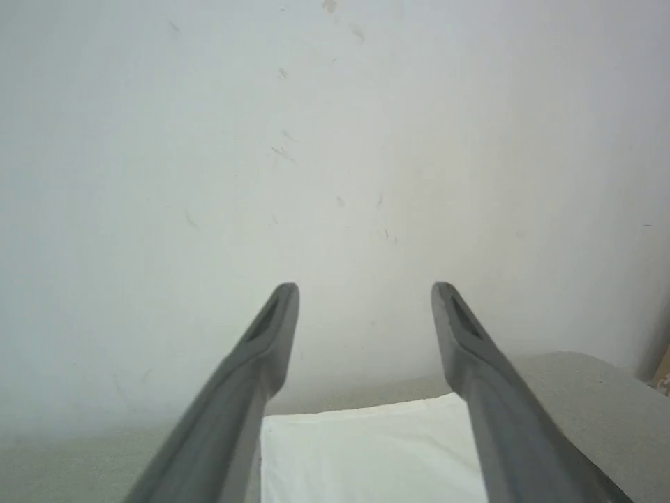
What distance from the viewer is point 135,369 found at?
1.692 ft

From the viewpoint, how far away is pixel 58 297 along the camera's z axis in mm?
460

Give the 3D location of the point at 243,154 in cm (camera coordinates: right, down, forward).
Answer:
(-11.5, -12.3, 44.8)

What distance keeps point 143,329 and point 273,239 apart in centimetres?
21.3

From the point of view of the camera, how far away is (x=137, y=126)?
0.413 meters

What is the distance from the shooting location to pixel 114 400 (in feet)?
1.720

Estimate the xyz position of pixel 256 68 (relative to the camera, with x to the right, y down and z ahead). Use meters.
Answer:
(-0.094, -0.221, 0.418)

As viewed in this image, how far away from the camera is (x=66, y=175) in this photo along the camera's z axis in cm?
41.5

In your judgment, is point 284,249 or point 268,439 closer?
point 268,439

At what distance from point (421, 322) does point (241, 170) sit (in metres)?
0.394

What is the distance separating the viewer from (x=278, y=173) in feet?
1.528

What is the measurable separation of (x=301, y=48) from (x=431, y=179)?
257 mm

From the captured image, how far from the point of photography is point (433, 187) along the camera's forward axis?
1.722 feet

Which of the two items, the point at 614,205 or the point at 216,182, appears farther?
the point at 614,205

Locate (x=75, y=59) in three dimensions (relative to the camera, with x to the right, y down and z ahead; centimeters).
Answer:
(-27.7, -20.6, 38.0)

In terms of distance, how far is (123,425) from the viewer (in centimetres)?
53.9

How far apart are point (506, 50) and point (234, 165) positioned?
1.419 ft

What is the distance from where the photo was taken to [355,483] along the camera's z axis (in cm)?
33.6

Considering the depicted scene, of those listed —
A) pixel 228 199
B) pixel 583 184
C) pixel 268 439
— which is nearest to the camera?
pixel 268 439

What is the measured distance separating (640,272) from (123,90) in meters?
1.070

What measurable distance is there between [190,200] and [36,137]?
16.8cm

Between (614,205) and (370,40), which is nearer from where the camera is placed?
(370,40)

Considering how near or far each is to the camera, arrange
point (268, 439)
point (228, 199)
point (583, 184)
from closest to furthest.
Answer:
1. point (268, 439)
2. point (228, 199)
3. point (583, 184)
